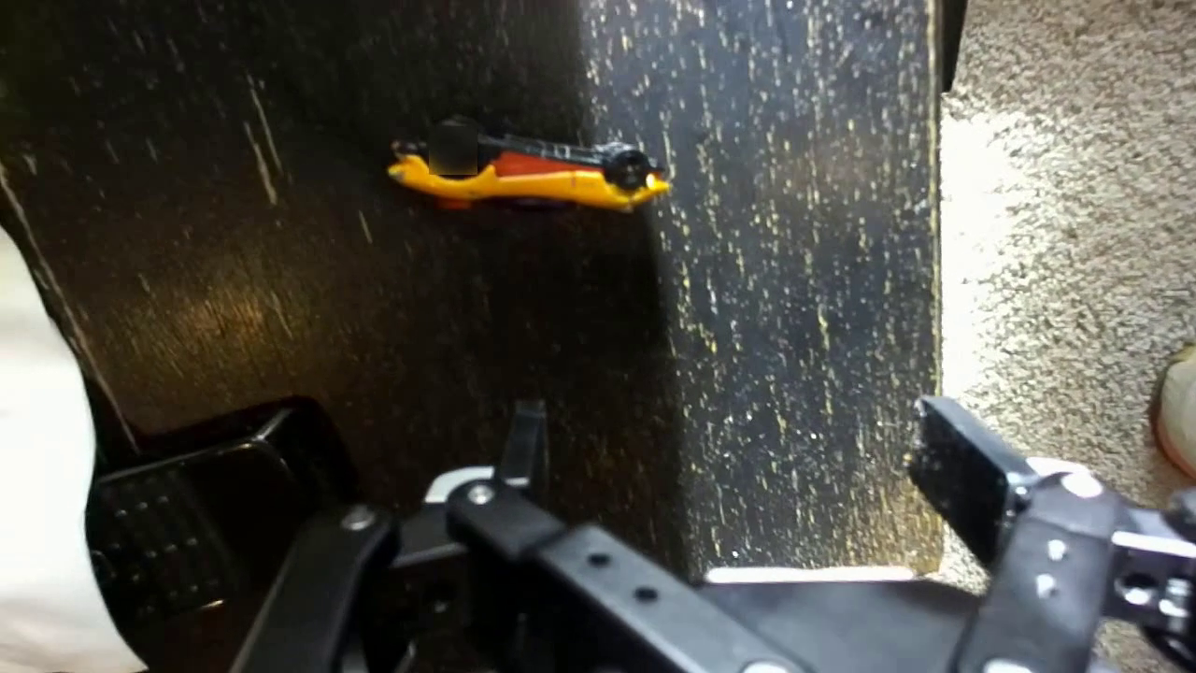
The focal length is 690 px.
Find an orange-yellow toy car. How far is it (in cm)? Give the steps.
Location: (533, 182)
Opposite edges: (394, 162), (658, 165)
Span in the image = sqrt((658 - 394)**2 + (165 - 162)**2) = 264 px
Actual span ~ 6.7 cm
Depth = focal length * actual span / span in the image = 690 * 6.7 / 264 = 17.5 cm
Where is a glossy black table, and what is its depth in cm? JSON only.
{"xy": [795, 280], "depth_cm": 22.0}
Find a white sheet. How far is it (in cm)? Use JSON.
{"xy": [41, 467], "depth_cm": 21.1}
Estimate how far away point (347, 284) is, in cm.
20.8
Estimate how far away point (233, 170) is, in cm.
19.5
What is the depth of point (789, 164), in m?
0.21
